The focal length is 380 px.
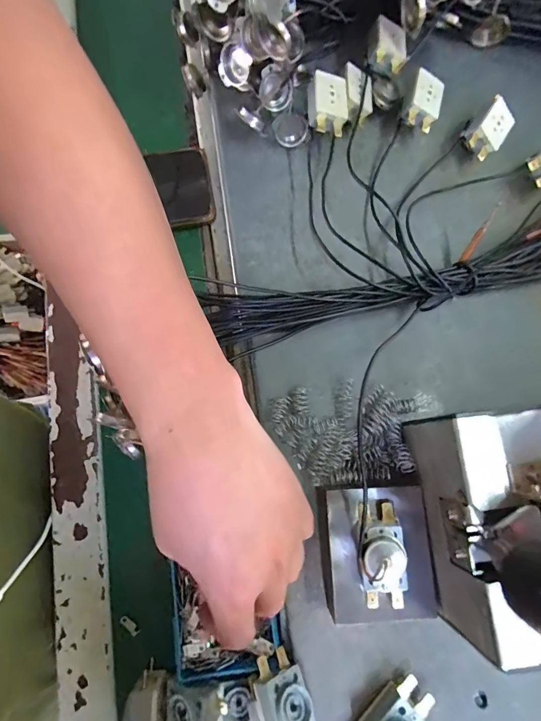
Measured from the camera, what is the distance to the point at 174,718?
251 millimetres

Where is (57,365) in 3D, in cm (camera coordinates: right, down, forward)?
(-17.7, 0.4, 31.7)

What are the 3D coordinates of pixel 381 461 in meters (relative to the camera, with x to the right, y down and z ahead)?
(0.080, 0.072, 0.273)

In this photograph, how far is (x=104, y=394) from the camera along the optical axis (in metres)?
0.279

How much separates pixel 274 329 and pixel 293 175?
0.475 ft

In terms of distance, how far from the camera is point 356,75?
12.83 inches

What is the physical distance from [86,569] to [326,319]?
264mm

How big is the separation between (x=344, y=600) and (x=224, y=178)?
34.2 cm

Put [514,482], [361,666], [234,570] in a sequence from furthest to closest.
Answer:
[361,666] > [514,482] > [234,570]

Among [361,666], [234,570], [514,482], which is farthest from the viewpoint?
[361,666]

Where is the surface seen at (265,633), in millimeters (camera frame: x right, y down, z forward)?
(-4, 194, 270)

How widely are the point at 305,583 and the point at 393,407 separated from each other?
13.8cm

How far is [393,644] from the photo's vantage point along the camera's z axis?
0.836ft

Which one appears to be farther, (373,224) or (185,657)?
(373,224)

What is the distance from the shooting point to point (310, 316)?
0.962ft

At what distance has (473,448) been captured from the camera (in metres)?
0.209

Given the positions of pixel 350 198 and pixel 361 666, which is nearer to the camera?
pixel 361 666

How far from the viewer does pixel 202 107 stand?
369 mm

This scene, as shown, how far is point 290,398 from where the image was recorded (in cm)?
28.3

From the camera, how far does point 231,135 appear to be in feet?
1.102

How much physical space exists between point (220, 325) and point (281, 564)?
0.541ft

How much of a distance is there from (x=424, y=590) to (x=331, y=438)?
0.111 metres

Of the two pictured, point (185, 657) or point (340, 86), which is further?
point (340, 86)
